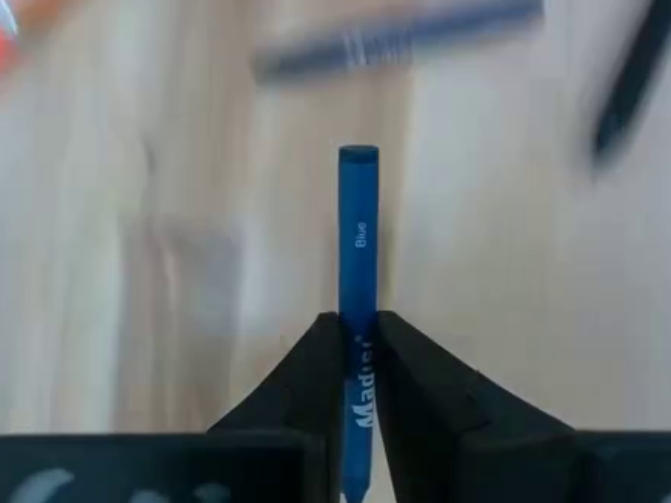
Query: How far does the spot at pixel 476,182 lie from the point of view of this shot, in cm?
Result: 14.6 cm
Query: What's the camera's distance to the spot at pixel 625,188, in cm?
Result: 14.3 cm
Query: What distance is the spot at pixel 584,373 from the camera at, in cm?
Result: 13.8 cm
Query: the depth at the spot at pixel 173,346, in cm?
Result: 14.4 cm
Query: So how far is the spot at pixel 476,182 from the spot at pixel 268,174, in cm?
Result: 6.1 cm
Query: I'd like the distance from the camera to the spot at pixel 485,149. Use cm.
Result: 14.7 cm
Query: Is the gap between the camera and the spot at pixel 268,174 smaller than 30 cm? Reply YES or NO.
Result: YES
